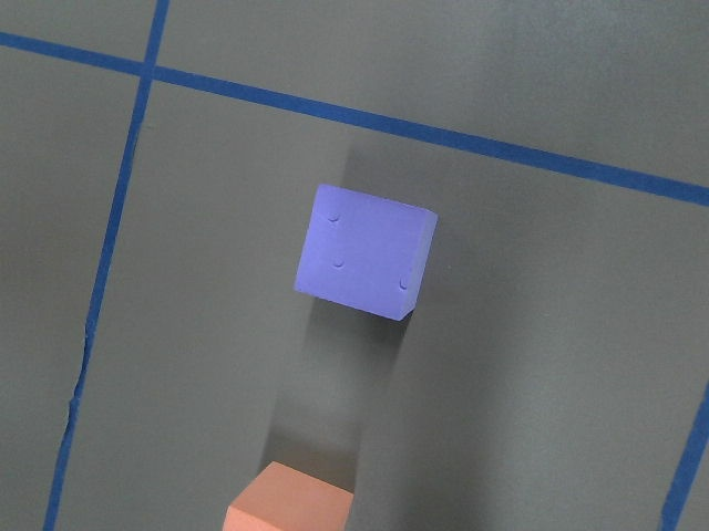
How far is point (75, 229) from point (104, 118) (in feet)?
0.280

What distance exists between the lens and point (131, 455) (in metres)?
0.381

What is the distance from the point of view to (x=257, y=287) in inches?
13.73

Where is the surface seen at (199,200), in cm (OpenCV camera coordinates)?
(-10.8, -4.4, 35.7)

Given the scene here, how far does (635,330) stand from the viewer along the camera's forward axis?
291 mm

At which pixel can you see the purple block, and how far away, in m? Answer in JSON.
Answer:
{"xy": [363, 251], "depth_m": 0.268}

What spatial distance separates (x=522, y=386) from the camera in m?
0.308

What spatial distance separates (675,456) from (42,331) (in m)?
0.442

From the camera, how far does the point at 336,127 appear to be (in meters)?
0.330

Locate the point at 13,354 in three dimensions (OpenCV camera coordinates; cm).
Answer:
(-27.1, 7.2, 40.4)

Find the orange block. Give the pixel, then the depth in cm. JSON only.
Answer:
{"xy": [290, 503], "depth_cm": 30.8}

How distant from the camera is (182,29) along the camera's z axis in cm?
35.4

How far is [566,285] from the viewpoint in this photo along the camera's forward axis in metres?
0.300

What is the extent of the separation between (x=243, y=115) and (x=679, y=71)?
26.3 cm

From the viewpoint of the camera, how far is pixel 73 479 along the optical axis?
396 millimetres

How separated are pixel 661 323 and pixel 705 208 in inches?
2.66

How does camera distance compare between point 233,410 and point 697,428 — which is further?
point 233,410

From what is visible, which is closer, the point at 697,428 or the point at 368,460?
the point at 697,428

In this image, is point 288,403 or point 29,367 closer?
point 288,403
